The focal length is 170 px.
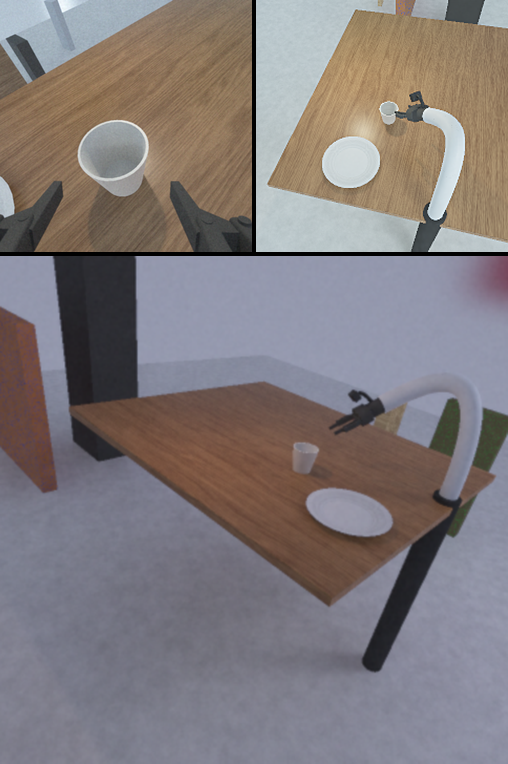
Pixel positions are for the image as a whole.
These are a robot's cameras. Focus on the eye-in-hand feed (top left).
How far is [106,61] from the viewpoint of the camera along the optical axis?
1.674ft

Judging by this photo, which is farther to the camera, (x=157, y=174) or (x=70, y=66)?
(x=70, y=66)

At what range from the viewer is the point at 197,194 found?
23.9 cm

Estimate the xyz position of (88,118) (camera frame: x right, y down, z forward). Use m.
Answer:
(-0.080, -0.015, 0.363)

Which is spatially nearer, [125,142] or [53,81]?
[125,142]

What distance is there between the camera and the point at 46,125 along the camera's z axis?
368mm

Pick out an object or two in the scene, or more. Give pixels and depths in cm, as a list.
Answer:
- cup (115, 156): 27.5 cm

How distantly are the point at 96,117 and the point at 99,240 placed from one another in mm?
219

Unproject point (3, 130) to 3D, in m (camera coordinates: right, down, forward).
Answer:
(-0.282, 0.011, 0.378)

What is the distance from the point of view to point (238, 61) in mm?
414

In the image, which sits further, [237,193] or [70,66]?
[70,66]

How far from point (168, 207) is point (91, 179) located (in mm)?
118

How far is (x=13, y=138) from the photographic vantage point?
357 mm

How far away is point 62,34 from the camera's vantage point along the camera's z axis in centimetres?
247.3

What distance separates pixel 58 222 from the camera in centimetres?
23.6

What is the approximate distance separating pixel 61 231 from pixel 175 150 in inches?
8.03

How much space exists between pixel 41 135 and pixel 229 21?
0.62 metres

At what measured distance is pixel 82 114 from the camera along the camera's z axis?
374 millimetres
